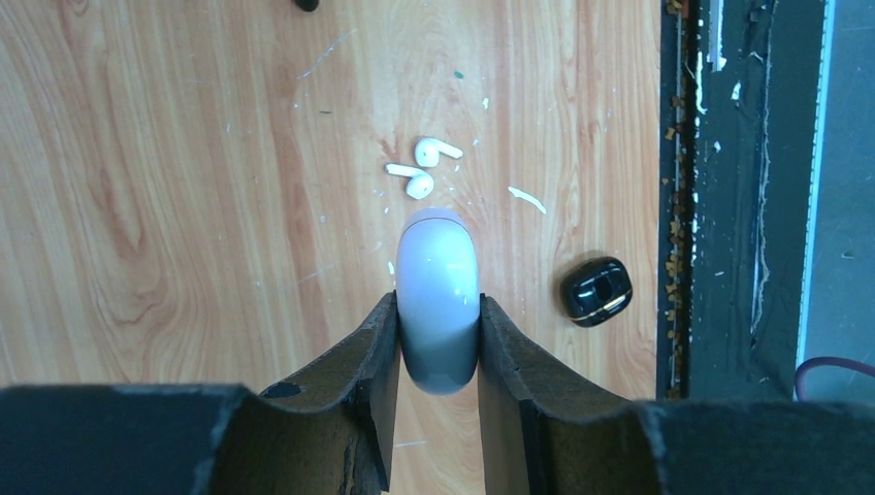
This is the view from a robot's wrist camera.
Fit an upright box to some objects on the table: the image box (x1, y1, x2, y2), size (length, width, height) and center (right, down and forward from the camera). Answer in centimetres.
- black plastic object: [560, 257, 633, 327]; [5.1, 4.1, 2.3]; [11.2, 3.0, 32.5] cm

